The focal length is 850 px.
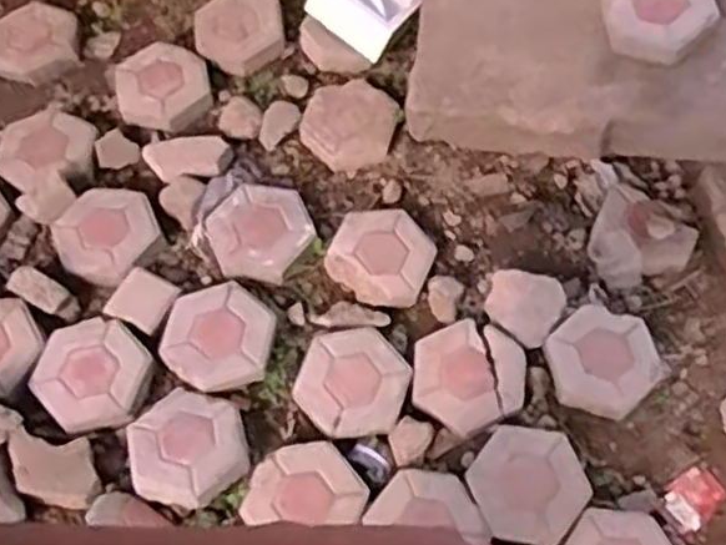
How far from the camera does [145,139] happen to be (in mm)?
1860

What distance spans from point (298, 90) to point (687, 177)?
87.6 cm

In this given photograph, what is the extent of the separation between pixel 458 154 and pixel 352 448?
68.3 cm

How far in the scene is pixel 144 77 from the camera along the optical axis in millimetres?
1879

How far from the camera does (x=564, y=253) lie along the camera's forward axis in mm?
1791

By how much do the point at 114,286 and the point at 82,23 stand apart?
2.292 ft

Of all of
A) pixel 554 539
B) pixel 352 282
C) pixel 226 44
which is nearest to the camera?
pixel 554 539

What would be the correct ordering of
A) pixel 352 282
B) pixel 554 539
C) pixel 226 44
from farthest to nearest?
1. pixel 226 44
2. pixel 352 282
3. pixel 554 539

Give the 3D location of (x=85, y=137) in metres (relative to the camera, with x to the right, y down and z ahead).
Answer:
(-0.595, -0.289, 1.847)

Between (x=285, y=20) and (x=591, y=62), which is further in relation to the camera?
(x=285, y=20)

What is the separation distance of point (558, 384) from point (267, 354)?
56.4 centimetres

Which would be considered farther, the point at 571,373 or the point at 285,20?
the point at 285,20

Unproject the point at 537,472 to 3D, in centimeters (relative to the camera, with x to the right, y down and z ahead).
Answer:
(31.9, 36.6, 155.3)

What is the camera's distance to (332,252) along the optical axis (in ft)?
5.64

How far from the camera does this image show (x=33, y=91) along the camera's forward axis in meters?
2.00

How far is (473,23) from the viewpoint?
5.950ft

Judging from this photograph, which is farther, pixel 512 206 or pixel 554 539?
pixel 512 206

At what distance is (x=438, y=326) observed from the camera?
1.69 meters

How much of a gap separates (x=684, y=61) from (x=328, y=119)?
742mm

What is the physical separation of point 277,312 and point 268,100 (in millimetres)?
514

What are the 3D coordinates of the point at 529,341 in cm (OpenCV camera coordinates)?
(32.7, 13.5, 166.4)

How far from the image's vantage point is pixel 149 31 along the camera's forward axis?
2.08m

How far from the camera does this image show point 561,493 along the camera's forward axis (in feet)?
5.02
